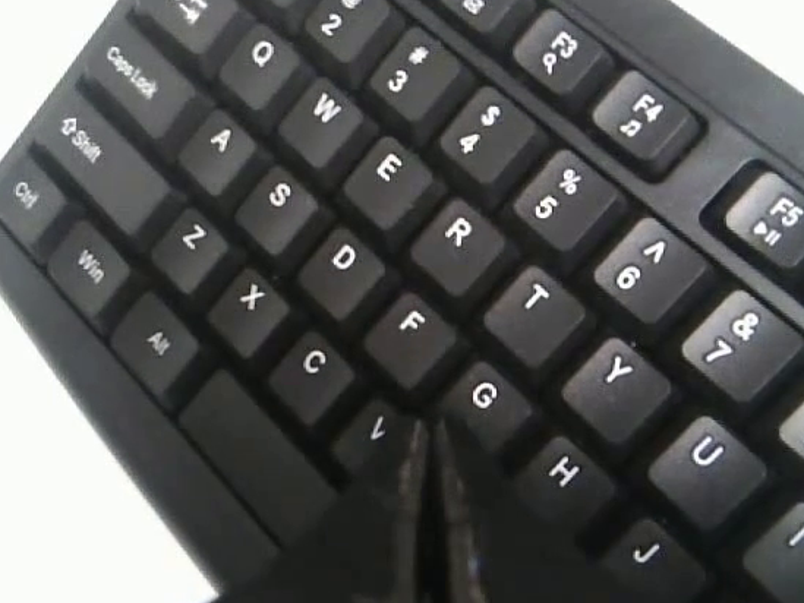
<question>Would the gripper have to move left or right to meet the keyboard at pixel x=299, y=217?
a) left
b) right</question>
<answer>a)</answer>
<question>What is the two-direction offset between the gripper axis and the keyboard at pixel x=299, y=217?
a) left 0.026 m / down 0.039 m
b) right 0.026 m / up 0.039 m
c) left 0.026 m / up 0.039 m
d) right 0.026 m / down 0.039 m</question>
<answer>c)</answer>
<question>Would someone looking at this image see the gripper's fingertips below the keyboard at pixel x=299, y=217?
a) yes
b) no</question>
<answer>a)</answer>
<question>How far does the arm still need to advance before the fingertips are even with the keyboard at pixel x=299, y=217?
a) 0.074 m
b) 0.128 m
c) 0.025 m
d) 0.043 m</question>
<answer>d)</answer>
